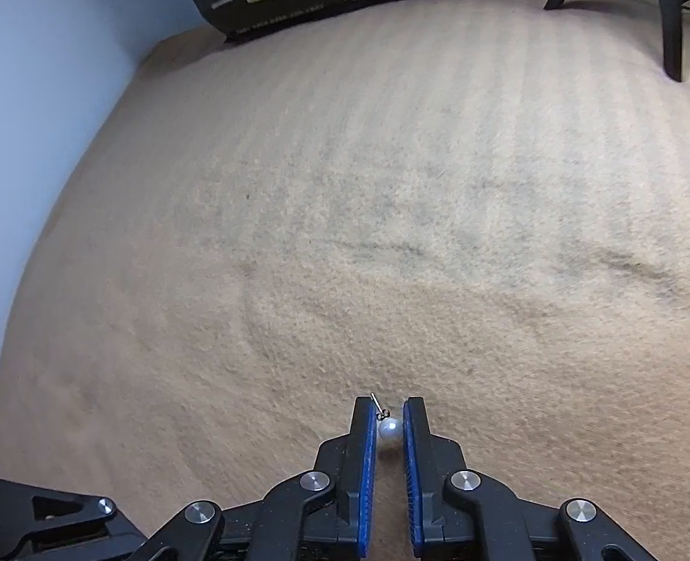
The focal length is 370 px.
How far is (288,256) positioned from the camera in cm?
17.9

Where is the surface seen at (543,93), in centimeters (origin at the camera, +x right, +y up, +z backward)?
(10.5, 10.7, -16.7)

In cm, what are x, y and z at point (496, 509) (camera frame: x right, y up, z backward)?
(3.0, -4.7, -6.2)

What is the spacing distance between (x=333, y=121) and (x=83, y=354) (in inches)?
9.48

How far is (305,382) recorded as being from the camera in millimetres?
147

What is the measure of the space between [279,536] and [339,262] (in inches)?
4.78

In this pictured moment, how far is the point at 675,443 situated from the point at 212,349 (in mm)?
202

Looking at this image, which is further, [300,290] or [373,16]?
[373,16]

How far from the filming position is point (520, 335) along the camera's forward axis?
0.399ft

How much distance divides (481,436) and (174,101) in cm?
41.3

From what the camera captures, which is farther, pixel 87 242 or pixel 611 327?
pixel 87 242

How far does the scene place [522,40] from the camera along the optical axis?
7.69 inches

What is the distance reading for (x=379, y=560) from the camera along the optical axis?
0.347ft

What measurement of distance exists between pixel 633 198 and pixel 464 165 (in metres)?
0.08

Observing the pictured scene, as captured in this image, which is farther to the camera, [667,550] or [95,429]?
[95,429]

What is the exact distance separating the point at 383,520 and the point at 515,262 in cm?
10.9

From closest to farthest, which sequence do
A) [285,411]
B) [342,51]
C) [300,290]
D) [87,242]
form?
[285,411]
[300,290]
[342,51]
[87,242]

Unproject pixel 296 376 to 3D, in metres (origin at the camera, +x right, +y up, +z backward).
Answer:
(-0.020, -0.039, -0.150)

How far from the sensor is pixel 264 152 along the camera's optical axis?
227mm

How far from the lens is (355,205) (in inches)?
6.96

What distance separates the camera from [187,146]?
0.915 ft

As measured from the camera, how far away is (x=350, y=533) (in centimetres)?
6.2

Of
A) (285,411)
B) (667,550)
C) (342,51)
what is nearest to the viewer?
(667,550)
